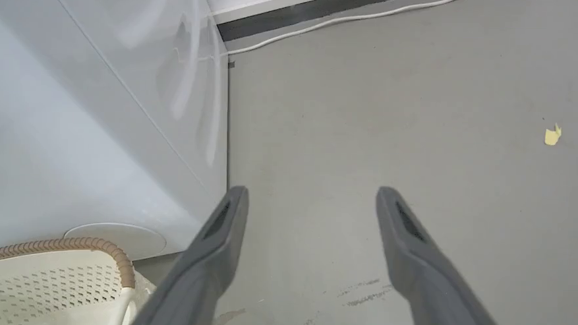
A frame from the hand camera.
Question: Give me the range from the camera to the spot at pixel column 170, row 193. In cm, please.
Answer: Around 32.8cm.

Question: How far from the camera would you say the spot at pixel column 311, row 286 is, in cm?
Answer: Around 40.4cm.

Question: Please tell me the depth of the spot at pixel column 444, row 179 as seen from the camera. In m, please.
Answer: Around 0.454m.

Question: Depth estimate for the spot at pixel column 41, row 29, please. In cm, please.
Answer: Around 20.3cm.

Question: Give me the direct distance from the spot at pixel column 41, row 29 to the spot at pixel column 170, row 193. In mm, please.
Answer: Around 172mm.

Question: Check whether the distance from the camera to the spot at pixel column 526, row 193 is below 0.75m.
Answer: Yes.

